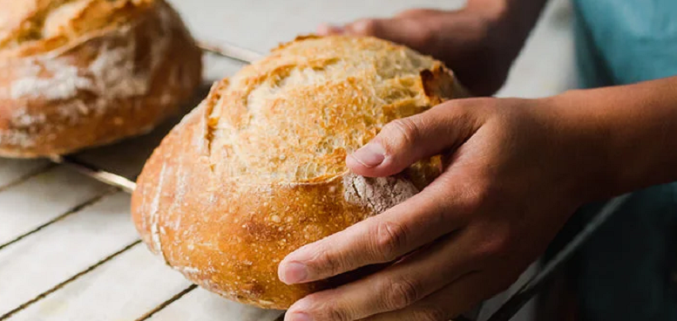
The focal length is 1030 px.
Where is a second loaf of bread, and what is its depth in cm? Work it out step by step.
Pixel: (281, 162)
Edge pixels: (164, 256), (423, 55)
Apparent span = √((423 - 164)² + (256 - 55)²) = 328 px
True span ≈ 15.5 cm
Depth = focal length · true span / apparent span = 1030 · 15.5 / 328 = 48.7 cm
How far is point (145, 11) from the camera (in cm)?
63.6
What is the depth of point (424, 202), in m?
0.45
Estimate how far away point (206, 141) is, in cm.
49.6
